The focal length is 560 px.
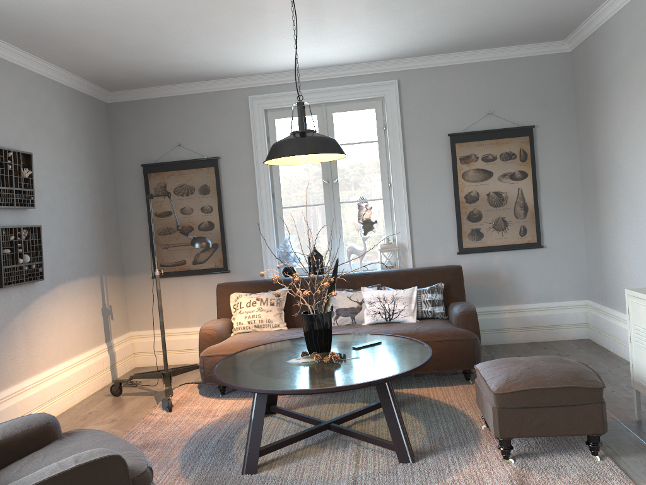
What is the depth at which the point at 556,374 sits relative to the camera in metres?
2.79

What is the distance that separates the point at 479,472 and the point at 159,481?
5.33 feet

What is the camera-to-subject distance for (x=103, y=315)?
16.9 ft

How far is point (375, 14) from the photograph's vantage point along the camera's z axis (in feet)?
13.2

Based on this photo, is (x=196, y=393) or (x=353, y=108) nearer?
(x=196, y=393)

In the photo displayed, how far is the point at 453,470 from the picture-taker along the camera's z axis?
9.09 feet

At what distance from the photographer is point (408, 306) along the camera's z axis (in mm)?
4443

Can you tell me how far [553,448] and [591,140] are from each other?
2962 mm

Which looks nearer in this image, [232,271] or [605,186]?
[605,186]

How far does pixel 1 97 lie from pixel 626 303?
431cm

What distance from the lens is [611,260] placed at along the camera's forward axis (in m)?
4.64

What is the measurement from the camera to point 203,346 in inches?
172

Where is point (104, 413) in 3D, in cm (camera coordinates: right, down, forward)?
(-164, 131, 419)

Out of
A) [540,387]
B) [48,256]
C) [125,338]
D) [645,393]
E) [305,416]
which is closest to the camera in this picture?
[540,387]

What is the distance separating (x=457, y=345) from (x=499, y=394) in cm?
129

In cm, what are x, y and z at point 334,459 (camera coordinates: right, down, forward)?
(6, 119, 301)

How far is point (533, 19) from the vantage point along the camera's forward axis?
4417 millimetres

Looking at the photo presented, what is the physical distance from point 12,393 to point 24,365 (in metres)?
0.24

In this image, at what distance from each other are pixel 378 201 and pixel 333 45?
5.01ft

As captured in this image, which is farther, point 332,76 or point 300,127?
point 332,76

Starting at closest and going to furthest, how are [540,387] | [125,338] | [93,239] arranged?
[540,387] → [93,239] → [125,338]

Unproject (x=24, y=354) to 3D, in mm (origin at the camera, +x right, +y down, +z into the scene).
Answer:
(-2123, 822, 3976)

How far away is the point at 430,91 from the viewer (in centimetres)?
527
